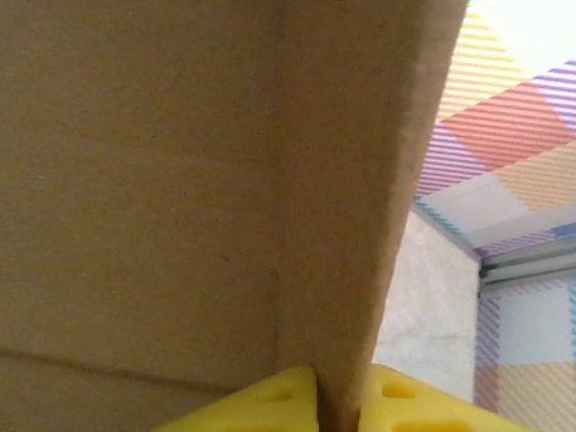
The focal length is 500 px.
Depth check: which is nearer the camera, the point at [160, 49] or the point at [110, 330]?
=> The point at [160, 49]
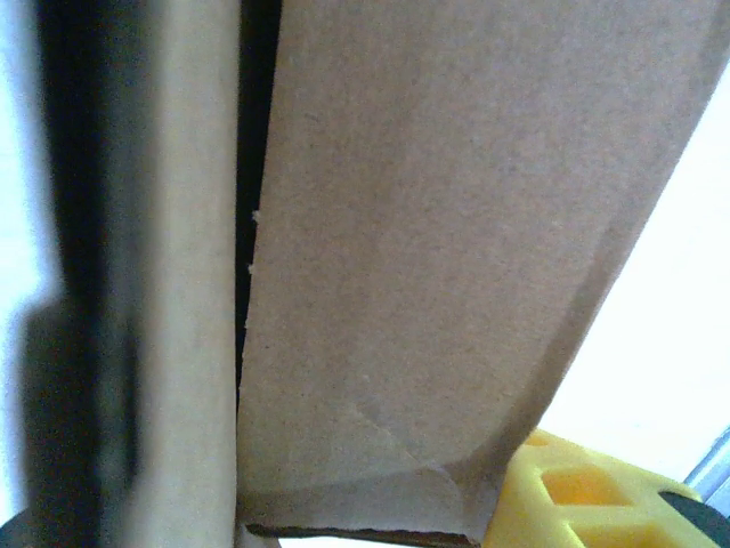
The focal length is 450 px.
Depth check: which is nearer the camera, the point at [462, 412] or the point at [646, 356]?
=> The point at [462, 412]
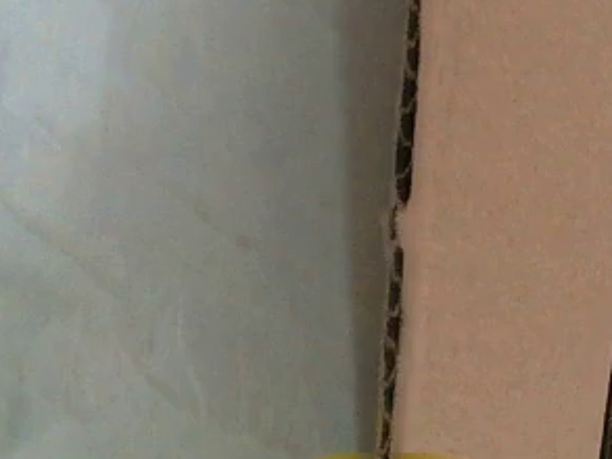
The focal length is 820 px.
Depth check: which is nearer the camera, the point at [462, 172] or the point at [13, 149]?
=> The point at [13, 149]
